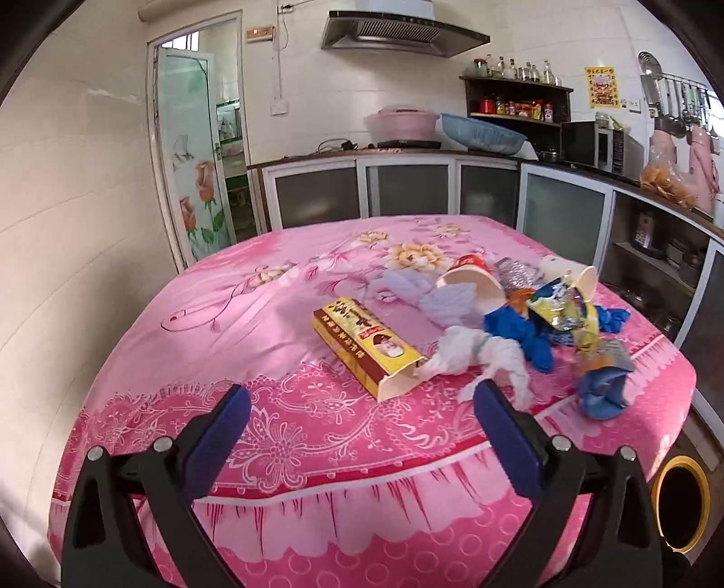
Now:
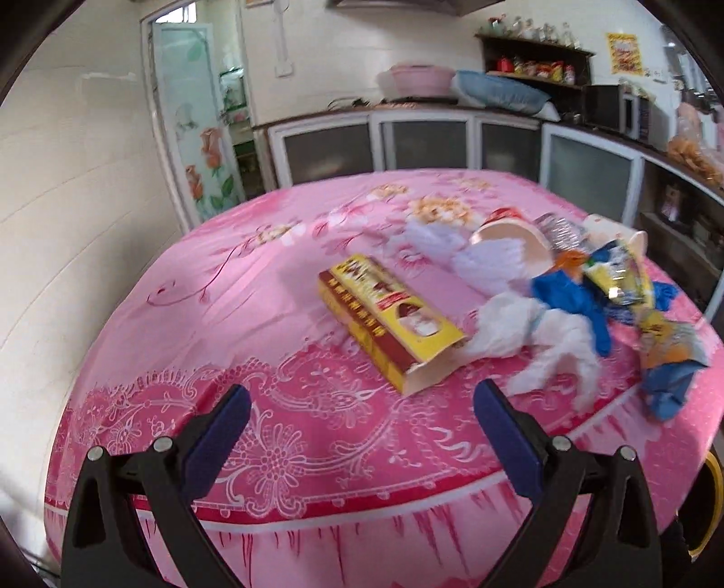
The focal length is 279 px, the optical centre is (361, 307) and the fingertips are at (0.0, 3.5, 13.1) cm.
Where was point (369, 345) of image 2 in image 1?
[353, 365]
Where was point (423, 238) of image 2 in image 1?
[398, 282]
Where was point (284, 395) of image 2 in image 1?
[288, 402]
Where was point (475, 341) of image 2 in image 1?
[432, 362]
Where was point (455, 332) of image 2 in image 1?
[415, 354]
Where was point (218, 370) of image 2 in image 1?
[232, 384]
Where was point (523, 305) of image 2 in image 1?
[470, 334]
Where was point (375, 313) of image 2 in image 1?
[357, 341]
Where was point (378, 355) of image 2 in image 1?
[359, 371]
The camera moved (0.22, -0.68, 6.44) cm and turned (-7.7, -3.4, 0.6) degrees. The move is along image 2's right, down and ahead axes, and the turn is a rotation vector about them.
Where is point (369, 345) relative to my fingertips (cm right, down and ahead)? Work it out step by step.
Match in image 1: (353, 365)
Lens distortion: small
Without the rotation = (353, 365) rotated by (7.7, 3.4, -0.6) degrees = (370, 327)
Parallax in y = 327 − 345 = -18 px
Pixels from centre = 327 − 307 = 20 px
Depth = (focal length × move down − pixels from centre × move ahead) / parallax = (279 × (-0.68) − 20 × 6.44) / (-18) = (-189.72 − 128.8) / (-18) = -318.52 / (-18) = 17.7 cm
Right of the camera = (x − centre x) × depth / focal length = (369 − 361) × 17.7 / 279 = 0.5 cm
Down from the camera = (y − centre y) × depth / focal length = (345 − 307) × 17.7 / 279 = 2.4 cm
From the fingertips = (right, down, depth) − fingertips = (0.5, 2.4, 17.7) − (0.0, 3.5, 13.1) = (0.5, -1.1, 4.6) cm
Between the fingers? no
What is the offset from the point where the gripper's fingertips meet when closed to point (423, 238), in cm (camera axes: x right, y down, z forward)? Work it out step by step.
Match in image 1: (398, 282)
Lens distortion: small
Without the rotation = (398, 282) rotated by (7.7, 3.4, -0.6) degrees = (416, 243)
Parallax in x = 416 − 423 = -7 px, too small to triangulate
Depth by eye ≈ 27.9 cm
Right of the camera ≈ 6.5 cm
Down from the camera ≈ -7.2 cm
From the fingertips = (right, down, depth) − fingertips = (6.5, -7.2, 27.9) − (0.0, 3.5, 13.1) = (6.5, -10.7, 14.8) cm
Between the fingers? no
